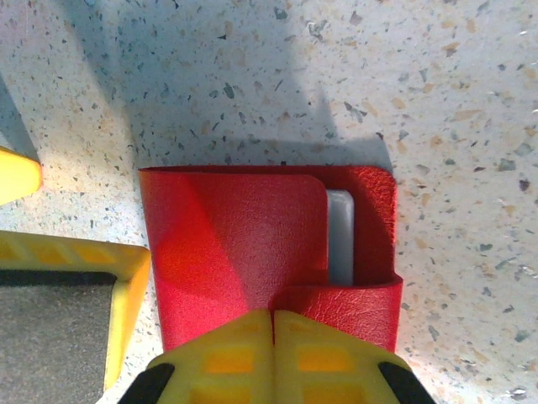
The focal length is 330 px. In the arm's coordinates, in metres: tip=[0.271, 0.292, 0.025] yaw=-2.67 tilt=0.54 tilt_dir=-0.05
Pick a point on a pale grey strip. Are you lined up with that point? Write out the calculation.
Pale grey strip: pixel (340, 236)
Where the gripper would land: (299, 301)
Gap right in the picture ≈ 0.015 m
Gap up in the picture ≈ 0.026 m
Picture right, in the arm's axes = (cos(yaw), sin(yaw)) = (cos(-2.67), sin(-2.67)) = (-0.891, -0.454)
Picture up, in the arm's axes = (-sin(yaw), cos(yaw)) = (0.454, -0.891)
Move = gap right × picture right + gap up × picture up = 0.015 × (-0.891, -0.454) + 0.026 × (0.454, -0.891) = (-0.002, -0.030) m
Target = tip + move = (0.271, 0.292) + (-0.002, -0.030) = (0.269, 0.262) m
Distance to move = √((-0.002)² + (-0.030)²) = 0.030 m
Lined up (within 0.02 m)? 0.030 ≥ 0.02, so no
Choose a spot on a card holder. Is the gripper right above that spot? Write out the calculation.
Card holder: pixel (235, 244)
Where the gripper would land: (299, 301)
Gap right in the picture ≈ -0.015 m
Gap up in the picture ≈ 0.021 m
Picture right, in the arm's axes = (cos(yaw), sin(yaw)) = (cos(-2.67), sin(-2.67)) = (-0.891, -0.454)
Picture up, in the arm's axes = (-sin(yaw), cos(yaw)) = (0.454, -0.891)
Move = gap right × picture right + gap up × picture up = -0.015 × (-0.891, -0.454) + 0.021 × (0.454, -0.891) = (0.023, -0.012) m
Target = tip + move = (0.271, 0.292) + (0.023, -0.012) = (0.294, 0.280) m
Distance to move = √(0.023² + (-0.012)²) = 0.026 m
Lined up (within 0.02 m)? 0.026 ≥ 0.02, so no
